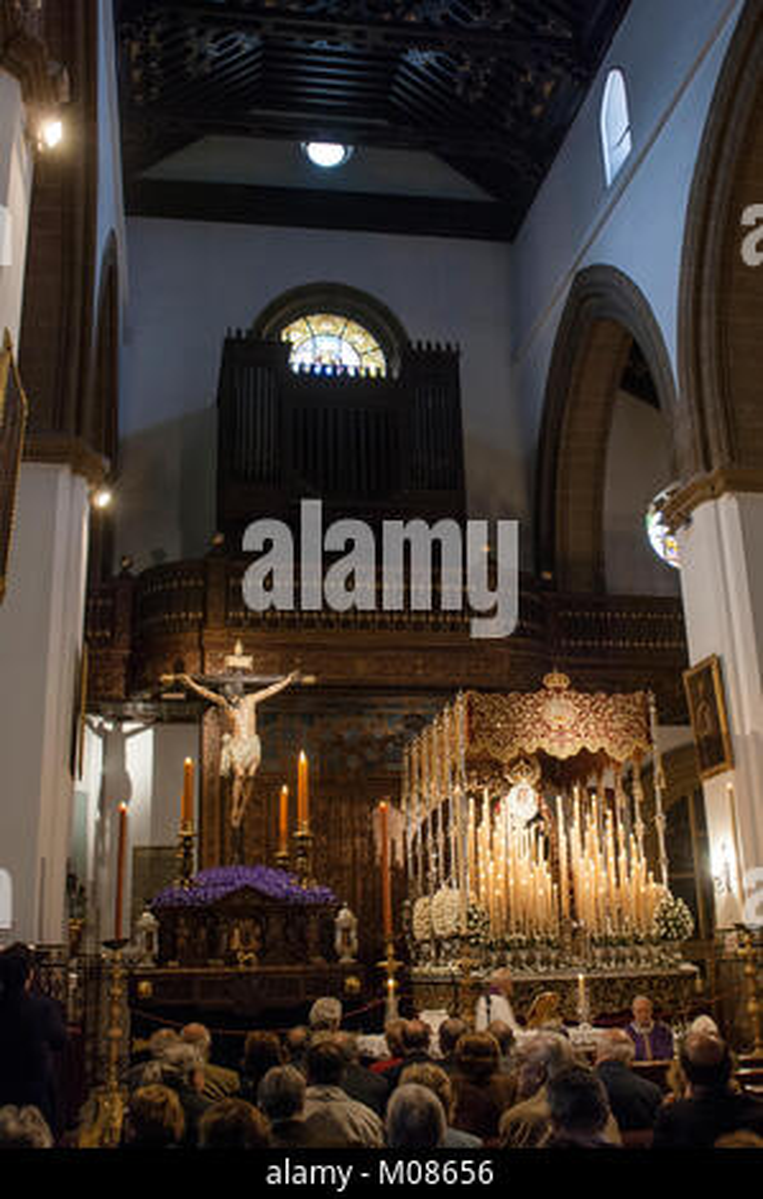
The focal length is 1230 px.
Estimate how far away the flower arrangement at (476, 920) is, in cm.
885.2
